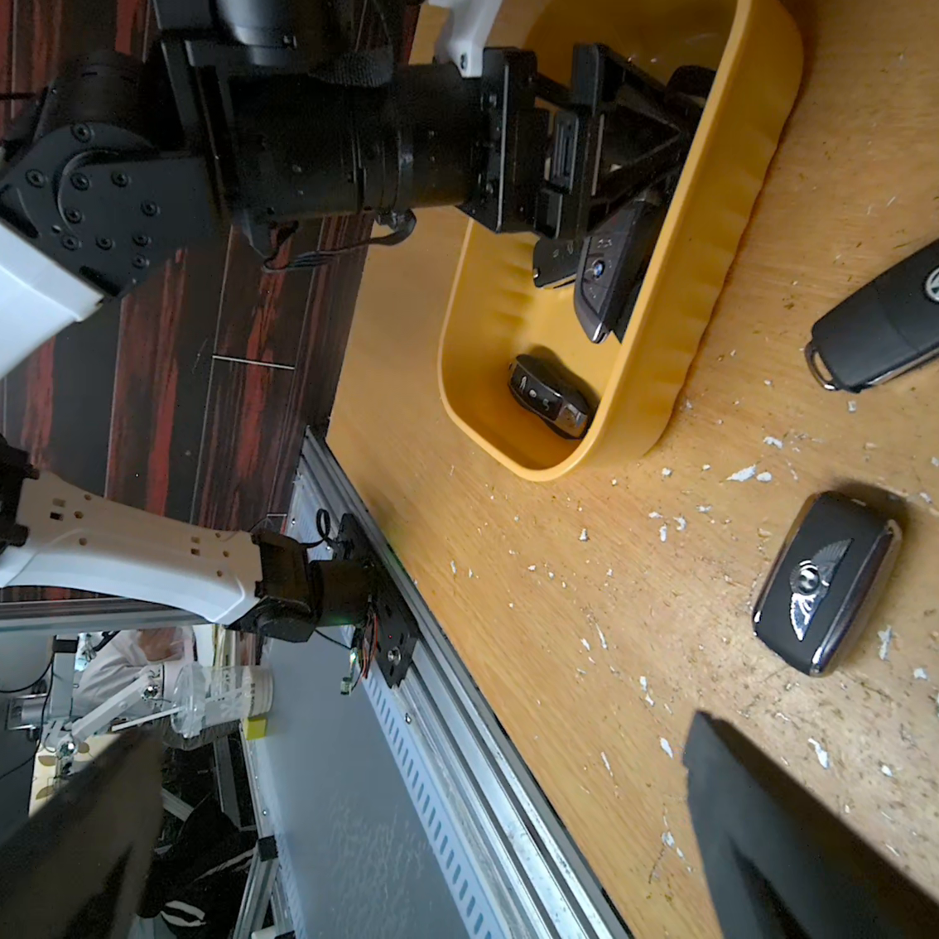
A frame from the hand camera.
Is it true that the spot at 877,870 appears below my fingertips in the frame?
yes
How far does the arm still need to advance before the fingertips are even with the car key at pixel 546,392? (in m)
about 0.271 m
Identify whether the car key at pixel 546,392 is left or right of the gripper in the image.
right
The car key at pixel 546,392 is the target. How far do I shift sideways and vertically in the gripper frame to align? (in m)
right: 0.085 m / down: 0.048 m
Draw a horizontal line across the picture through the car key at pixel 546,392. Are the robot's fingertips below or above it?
below
